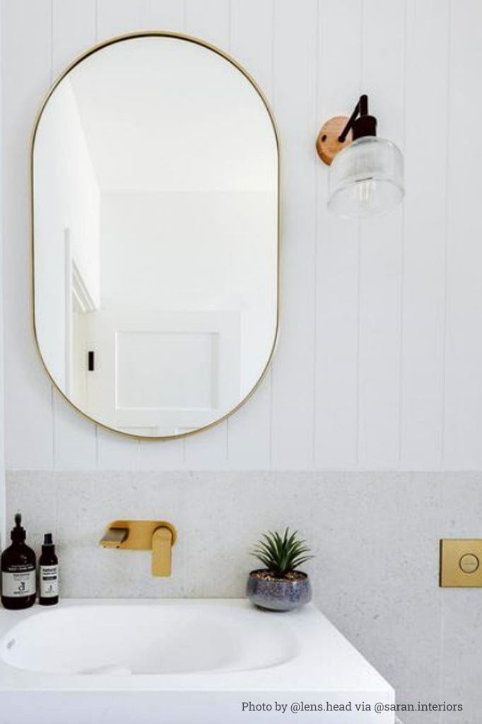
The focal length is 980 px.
gripper aperture needed for the potted succulent plant? Roughly is fine. -> about 0.1 meters
Grasp planning: width of the oval mirror? Roughly is fine. -> about 0.5 meters
What's the real length of the oval mirror, longest dimension? Roughly is fine. -> about 0.9 meters
